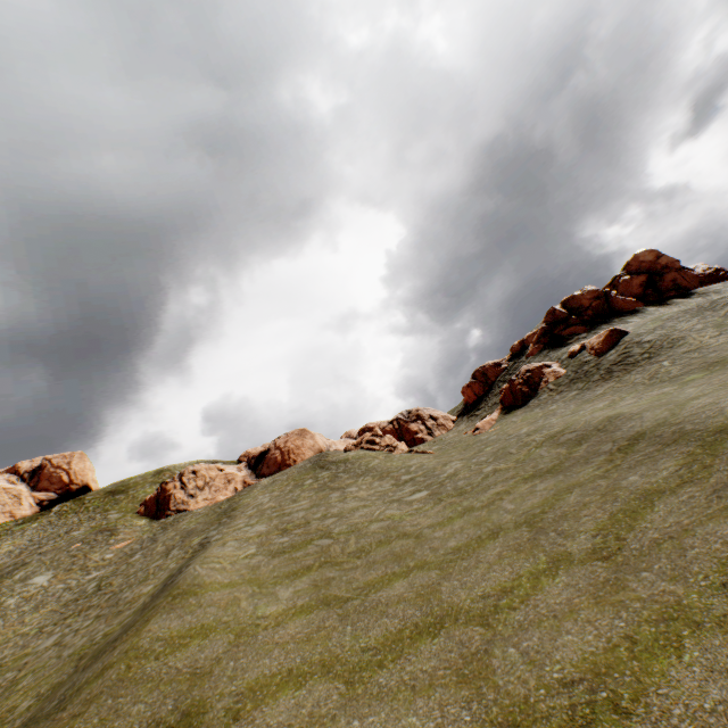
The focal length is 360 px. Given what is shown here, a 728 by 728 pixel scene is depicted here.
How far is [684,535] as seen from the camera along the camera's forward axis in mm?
7402

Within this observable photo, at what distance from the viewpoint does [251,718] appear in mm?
7117

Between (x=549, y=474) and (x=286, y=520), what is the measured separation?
15.3 meters

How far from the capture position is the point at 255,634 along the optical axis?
33.6ft

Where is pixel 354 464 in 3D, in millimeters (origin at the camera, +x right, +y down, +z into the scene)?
(-849, 8841, 31969)

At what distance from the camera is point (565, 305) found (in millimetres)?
40812

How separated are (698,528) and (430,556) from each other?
280 inches

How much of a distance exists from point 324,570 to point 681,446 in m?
12.4

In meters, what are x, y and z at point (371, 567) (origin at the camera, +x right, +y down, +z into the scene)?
(0.26, 7.06, 12.66)

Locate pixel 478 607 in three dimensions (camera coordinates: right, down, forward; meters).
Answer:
(2.60, 5.55, 8.28)

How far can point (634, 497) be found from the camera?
9617 millimetres

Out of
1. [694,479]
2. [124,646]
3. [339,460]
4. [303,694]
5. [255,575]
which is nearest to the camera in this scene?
[303,694]

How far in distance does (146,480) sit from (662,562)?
72.9 m

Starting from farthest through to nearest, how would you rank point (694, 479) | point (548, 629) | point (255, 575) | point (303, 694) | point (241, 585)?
1. point (255, 575)
2. point (241, 585)
3. point (694, 479)
4. point (303, 694)
5. point (548, 629)

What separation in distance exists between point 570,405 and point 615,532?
17.5 meters

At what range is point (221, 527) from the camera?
26234 mm

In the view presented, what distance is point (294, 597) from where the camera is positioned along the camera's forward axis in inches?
477

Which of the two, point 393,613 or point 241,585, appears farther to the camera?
point 241,585

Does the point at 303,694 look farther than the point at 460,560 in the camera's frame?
No

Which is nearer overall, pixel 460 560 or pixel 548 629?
pixel 548 629

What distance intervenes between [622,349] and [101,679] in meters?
32.2

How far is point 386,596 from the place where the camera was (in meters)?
10.3

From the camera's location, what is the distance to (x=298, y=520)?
21516mm
